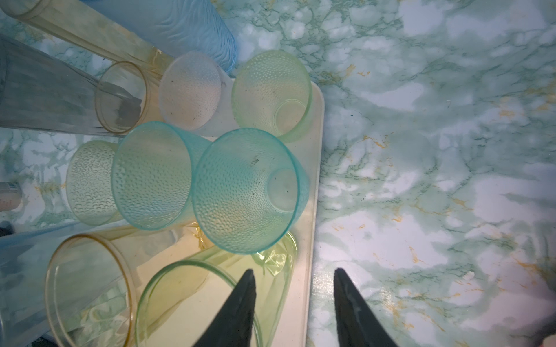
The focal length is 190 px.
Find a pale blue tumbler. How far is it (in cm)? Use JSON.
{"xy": [182, 27], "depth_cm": 18.1}
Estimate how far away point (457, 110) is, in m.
0.21
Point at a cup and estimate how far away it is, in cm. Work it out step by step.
Position in the image: (159, 152)
Edge pixels: (144, 229), (168, 124)
Apparent size = √((168 - 144)² + (229 - 124)²) = 108 px
True size ≈ 7.9 cm
Distance from the camera = focal length · true size / apparent size = 190 · 7.9 / 108 = 13.9 cm
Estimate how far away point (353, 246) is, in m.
0.23
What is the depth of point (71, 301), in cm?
14.3
